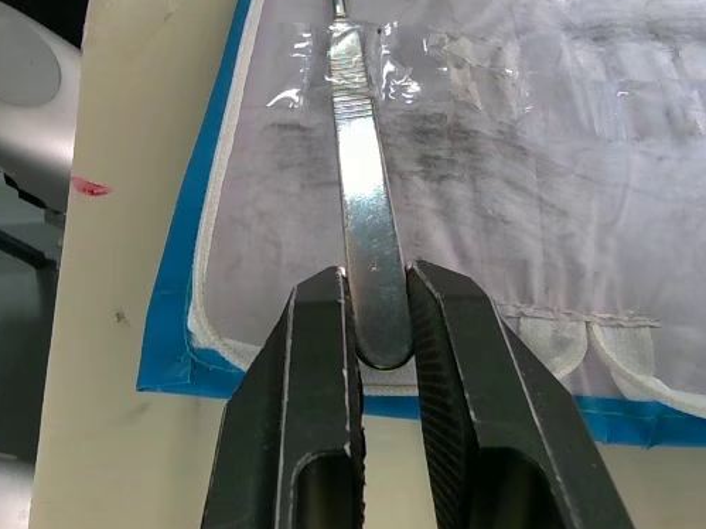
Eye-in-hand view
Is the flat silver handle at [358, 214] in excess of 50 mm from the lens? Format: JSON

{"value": true}

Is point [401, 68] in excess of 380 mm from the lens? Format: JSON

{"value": false}

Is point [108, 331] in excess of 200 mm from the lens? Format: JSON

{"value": false}

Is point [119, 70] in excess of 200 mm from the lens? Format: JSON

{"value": false}

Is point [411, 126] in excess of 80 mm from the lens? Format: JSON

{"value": true}

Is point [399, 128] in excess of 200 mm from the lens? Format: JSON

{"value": false}

